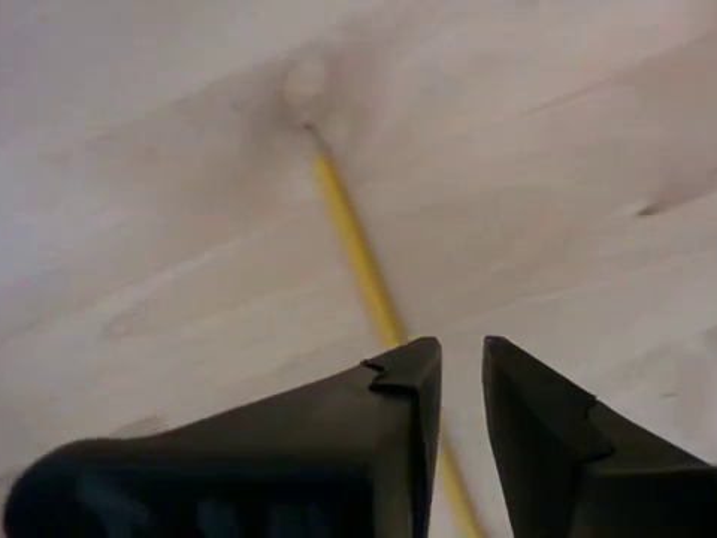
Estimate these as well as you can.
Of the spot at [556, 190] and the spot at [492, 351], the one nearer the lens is the spot at [492, 351].
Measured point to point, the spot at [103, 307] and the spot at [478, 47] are 15.1 cm apart.
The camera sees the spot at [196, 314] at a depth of 17.0 cm.
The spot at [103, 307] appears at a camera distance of 17.0 cm.
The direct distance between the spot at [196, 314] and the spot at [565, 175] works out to 13.4 cm.
